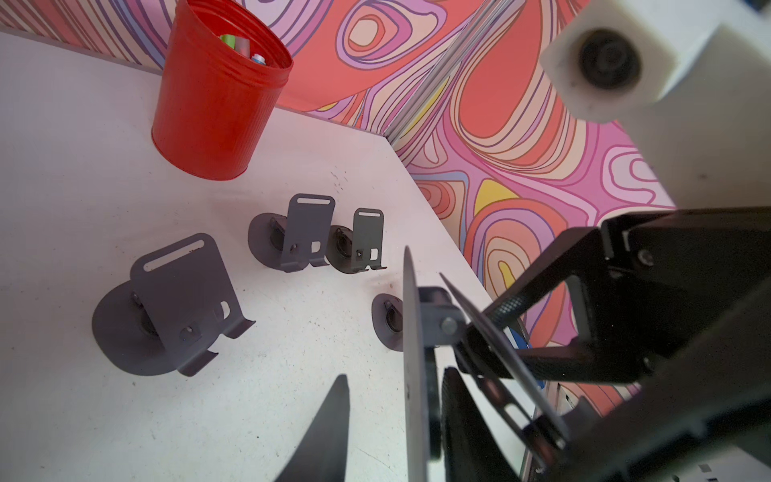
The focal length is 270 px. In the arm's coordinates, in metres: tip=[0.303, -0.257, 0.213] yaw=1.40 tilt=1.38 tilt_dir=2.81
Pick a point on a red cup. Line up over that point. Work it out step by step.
Red cup: pixel (221, 92)
Where the gripper would land: (387, 389)
Gap right in the image ≈ -0.142 m
Gap up in the image ≈ 0.249 m
Image right, in the arm's axes = (cos(yaw), sin(yaw)) = (cos(1.40), sin(1.40)) = (0.170, 0.985)
Image up, in the arm's axes = (-sin(yaw), cos(yaw)) = (-0.985, 0.170)
Move = gap right × image right + gap up × image up = -0.142 × (0.170, 0.985) + 0.249 × (-0.985, 0.170) = (-0.269, -0.098) m
Goal = tip + move = (0.303, -0.257) + (-0.269, -0.098) = (0.034, -0.355) m
Distance to move = √((-0.269)² + (-0.098)²) = 0.286 m
Lined up before moving (within 0.02 m)? 0.286 ≥ 0.02, so no
